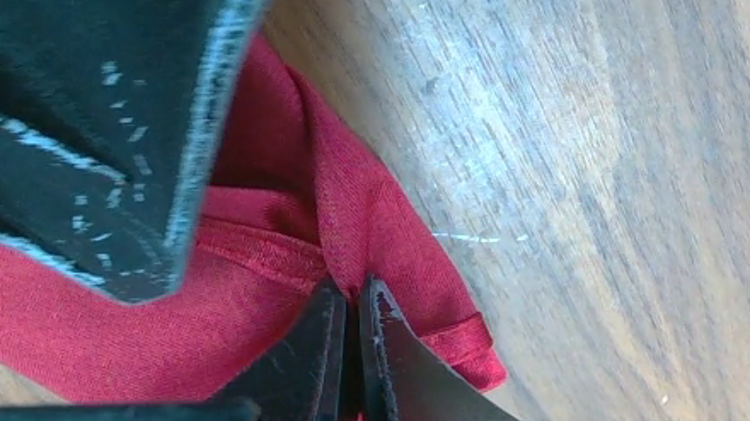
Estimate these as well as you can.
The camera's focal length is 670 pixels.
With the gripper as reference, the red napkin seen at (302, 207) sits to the left.
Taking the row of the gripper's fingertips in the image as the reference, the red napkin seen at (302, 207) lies above it.
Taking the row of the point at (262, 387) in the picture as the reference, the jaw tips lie above it.
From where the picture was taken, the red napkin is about 14.3 centimetres away.
